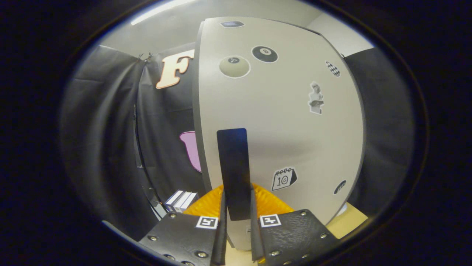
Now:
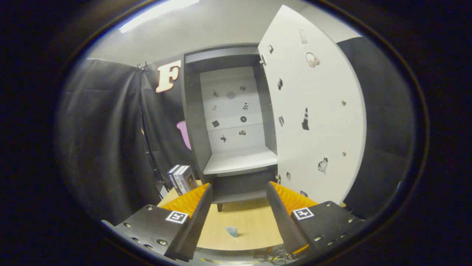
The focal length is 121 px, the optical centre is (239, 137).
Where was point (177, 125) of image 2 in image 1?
[181, 136]
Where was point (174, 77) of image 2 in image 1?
[182, 70]
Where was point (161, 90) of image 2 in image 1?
[163, 86]
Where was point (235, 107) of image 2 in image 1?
[267, 115]
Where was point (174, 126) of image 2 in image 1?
[177, 137]
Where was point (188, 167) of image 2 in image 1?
[195, 196]
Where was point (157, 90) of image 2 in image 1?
[157, 86]
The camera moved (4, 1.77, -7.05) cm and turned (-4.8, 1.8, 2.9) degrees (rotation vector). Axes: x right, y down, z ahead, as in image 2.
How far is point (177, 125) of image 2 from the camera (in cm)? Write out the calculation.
Match in image 1: (181, 136)
Lens distortion: too large to triangulate
Estimated depth ≈ 25.1 cm
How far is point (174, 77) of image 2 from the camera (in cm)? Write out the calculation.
Match in image 1: (182, 70)
Lens distortion: too large to triangulate
Estimated depth ≈ 22.4 cm
